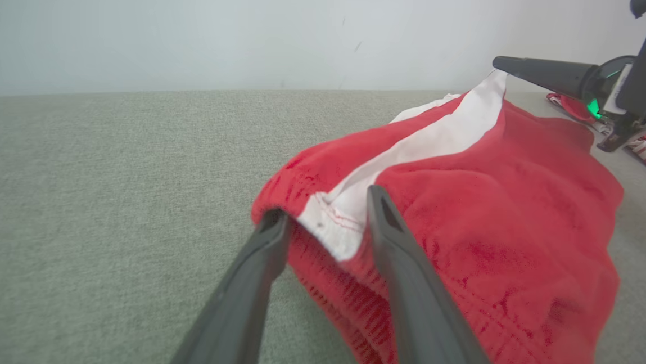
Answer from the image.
the point at 134,120 to the pale wall at 249,28 straight line: 25.2 centimetres
measured depth of the pale wall at 249,28: 38.7 centimetres
the point at 444,53 distance from viewpoint: 51.6 centimetres
greater camera distance (the point at 330,329, the point at 37,74): the point at 37,74
point-to-point distance the point at 367,8–the point at 337,106: 25.0 centimetres
closest between the point at 265,2 and the point at 337,106: the point at 337,106
spatial distance the point at 265,2 to the point at 444,53: 34.4 centimetres
